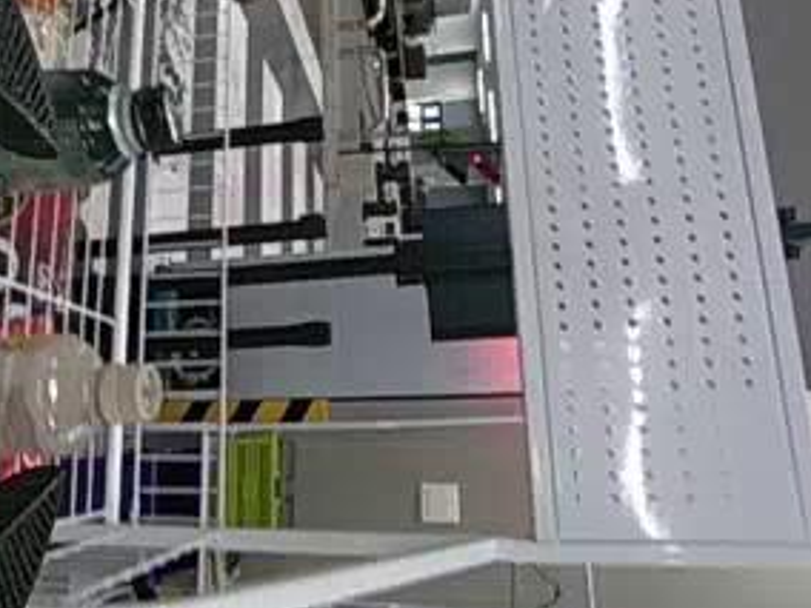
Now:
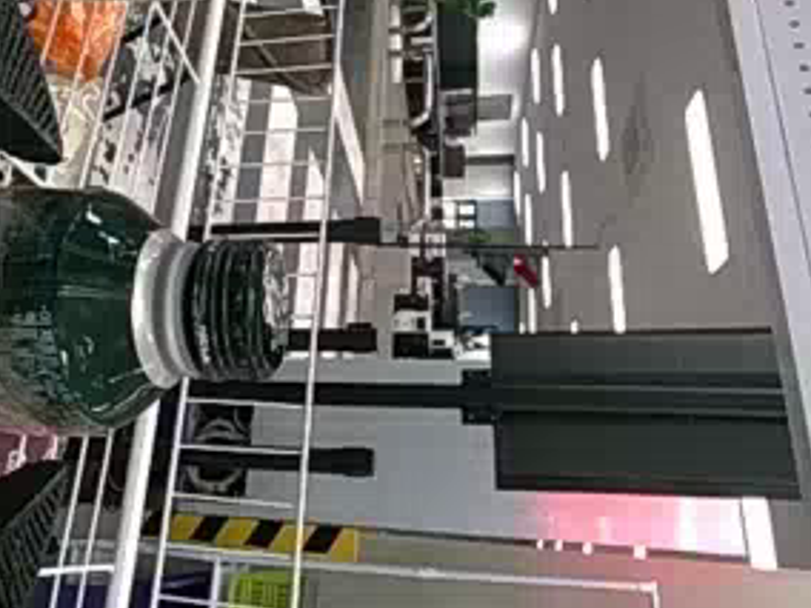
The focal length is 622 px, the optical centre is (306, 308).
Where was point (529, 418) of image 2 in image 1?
[453, 276]
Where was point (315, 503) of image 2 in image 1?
[288, 381]
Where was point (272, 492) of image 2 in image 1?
[250, 375]
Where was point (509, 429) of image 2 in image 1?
[440, 287]
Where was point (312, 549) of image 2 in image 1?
[288, 419]
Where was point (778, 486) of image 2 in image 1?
hidden
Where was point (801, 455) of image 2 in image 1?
[507, 209]
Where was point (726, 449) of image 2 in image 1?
hidden
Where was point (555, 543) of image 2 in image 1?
[496, 394]
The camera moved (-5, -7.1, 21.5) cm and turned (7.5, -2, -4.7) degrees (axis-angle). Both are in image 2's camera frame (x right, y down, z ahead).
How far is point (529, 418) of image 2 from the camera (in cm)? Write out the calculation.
Match in image 1: (453, 276)
Lens distortion: small
With the camera's turn undone = (453, 276) rotated by (-7.5, 2, 4.7) degrees = (475, 371)
Disparity in x = 475 − 529 = -54 px
Pixels from centre = 475 − 306 = 169 px
Depth = (focal length × move right − pixels from centre × move ahead) ÷ disparity = (622 × (-5) − 169 × 21.5) ÷ (-54) = (-3110 − 3633.5) ÷ (-54) = -6743.5 ÷ (-54) = 124.9 cm
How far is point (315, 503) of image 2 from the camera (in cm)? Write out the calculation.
Match in image 1: (288, 381)
Lens distortion: small
With the camera's turn undone = (288, 381) rotated by (-7.5, 2, 4.7) degrees = (300, 464)
Disparity in y = 464 − 503 = -39 px
Pixels from centre = 464 − 308 = 156 px
Depth = (focal length × move down − pixels from centre × move ahead) ÷ disparity = (622 × (-7.1) − 156 × 21.5) ÷ (-39) = (-4416.2 − 3354) ÷ (-39) = -7770.2 ÷ (-39) = 199.2 cm
